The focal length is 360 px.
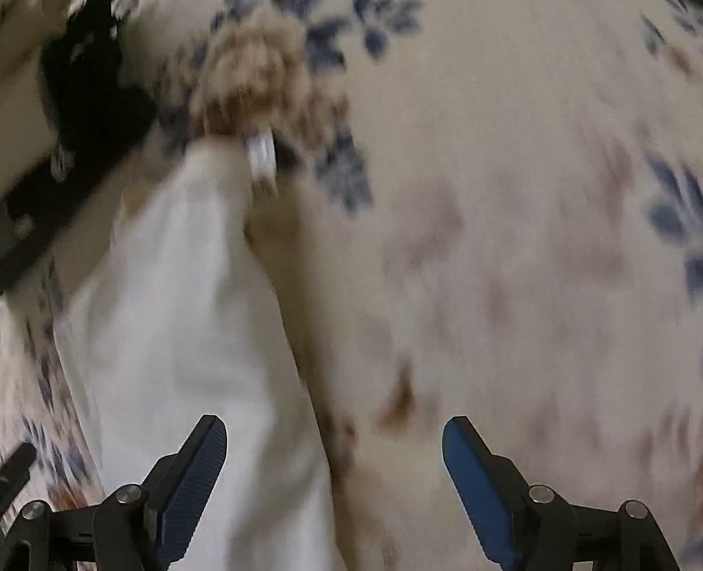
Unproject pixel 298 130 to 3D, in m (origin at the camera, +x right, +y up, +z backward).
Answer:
(-0.028, 0.088, -0.189)

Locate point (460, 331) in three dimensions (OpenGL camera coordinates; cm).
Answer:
(4.9, -2.0, -15.8)

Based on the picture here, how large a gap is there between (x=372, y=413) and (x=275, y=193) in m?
0.127

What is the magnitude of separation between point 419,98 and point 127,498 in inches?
7.96

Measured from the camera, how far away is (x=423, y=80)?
16.8 centimetres

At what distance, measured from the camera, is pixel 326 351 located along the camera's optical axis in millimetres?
177

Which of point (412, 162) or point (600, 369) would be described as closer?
point (600, 369)

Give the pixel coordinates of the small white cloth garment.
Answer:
(196,339)

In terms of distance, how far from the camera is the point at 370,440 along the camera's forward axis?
0.166 m

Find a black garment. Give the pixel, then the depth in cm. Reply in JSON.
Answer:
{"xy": [86, 106], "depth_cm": 20.8}

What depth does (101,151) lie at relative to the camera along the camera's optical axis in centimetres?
22.3

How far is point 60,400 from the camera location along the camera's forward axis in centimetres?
24.9

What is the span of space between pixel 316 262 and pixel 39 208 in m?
0.268

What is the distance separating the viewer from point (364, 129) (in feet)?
0.581

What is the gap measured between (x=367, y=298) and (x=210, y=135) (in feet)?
0.492

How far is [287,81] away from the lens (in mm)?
192

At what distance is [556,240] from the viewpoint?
0.470ft

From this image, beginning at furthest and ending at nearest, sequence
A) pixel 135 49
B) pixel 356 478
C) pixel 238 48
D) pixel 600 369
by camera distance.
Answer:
pixel 135 49
pixel 238 48
pixel 356 478
pixel 600 369

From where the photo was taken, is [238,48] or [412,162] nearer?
[412,162]
